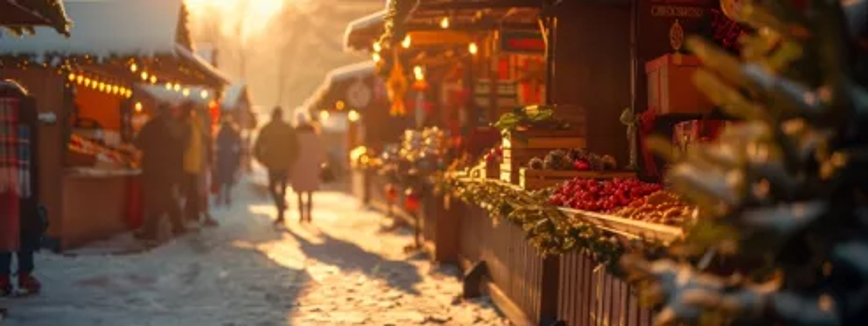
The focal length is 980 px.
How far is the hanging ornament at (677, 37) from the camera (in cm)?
857.8
